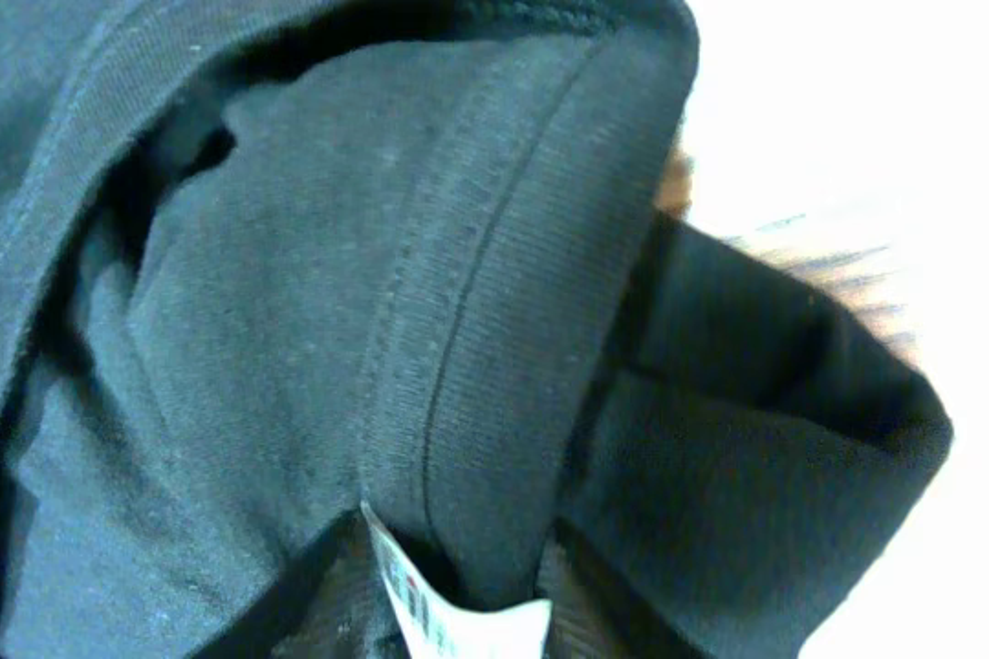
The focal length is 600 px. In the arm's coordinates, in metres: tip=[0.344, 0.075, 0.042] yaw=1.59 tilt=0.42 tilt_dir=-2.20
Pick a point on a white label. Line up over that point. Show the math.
White label: pixel (453, 628)
Where the gripper would land: (447, 544)
Error right in the image ≈ 0.006 m
Error up in the image ≈ -0.004 m
Image right, in the arm's axes = (cos(yaw), sin(yaw)) = (cos(1.59), sin(1.59)) = (-0.019, 1.000)
Image up, in the arm's axes = (-sin(yaw), cos(yaw)) = (-1.000, -0.019)
Move = error right × image right + error up × image up = 0.006 × (-0.019, 1.000) + (-0.004) × (-1.000, -0.019) = (0.004, 0.006) m
Target = tip + move = (0.344, 0.075) + (0.004, 0.006) = (0.348, 0.081) m
Distance to move = √(0.004² + 0.006²) = 0.007 m
Lined up to begin with (within 0.02 m)? 0.007 < 0.02, so yes
